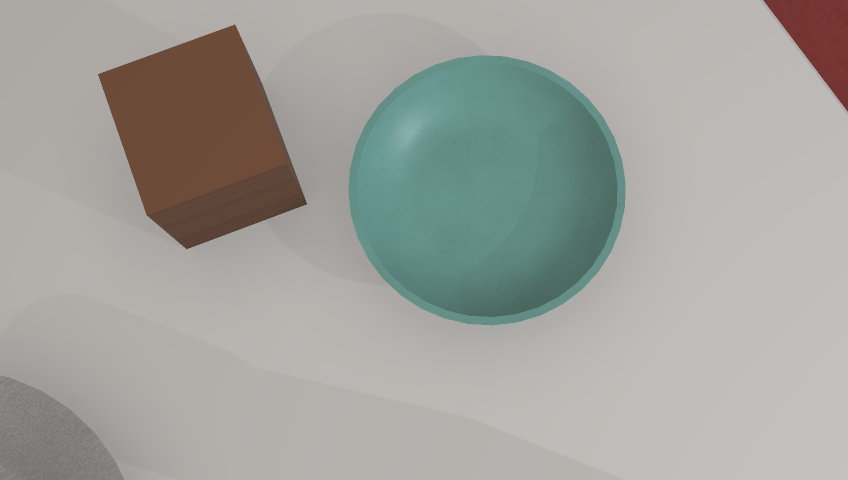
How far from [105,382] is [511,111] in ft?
0.603

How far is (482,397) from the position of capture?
42.8 cm

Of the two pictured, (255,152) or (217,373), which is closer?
(255,152)

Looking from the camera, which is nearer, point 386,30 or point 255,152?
point 255,152

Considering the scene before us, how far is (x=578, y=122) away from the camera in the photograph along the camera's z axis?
43.3 centimetres

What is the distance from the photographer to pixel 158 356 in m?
0.432

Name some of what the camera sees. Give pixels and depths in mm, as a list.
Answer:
- block (202,138): 383 mm

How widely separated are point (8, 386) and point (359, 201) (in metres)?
0.142

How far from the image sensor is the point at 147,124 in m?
0.384

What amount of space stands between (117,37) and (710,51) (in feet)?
0.766

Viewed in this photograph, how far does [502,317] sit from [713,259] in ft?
0.286

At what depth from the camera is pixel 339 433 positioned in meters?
0.426

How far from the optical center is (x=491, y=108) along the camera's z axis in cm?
44.2

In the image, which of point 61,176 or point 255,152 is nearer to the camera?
point 255,152

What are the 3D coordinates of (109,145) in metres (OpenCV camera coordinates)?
(-0.122, -0.037, 0.447)

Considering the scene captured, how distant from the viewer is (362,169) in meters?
0.427

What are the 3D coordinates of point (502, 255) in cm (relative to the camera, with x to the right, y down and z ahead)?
(3.0, 0.6, 43.4)

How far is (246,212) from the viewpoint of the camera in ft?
1.380
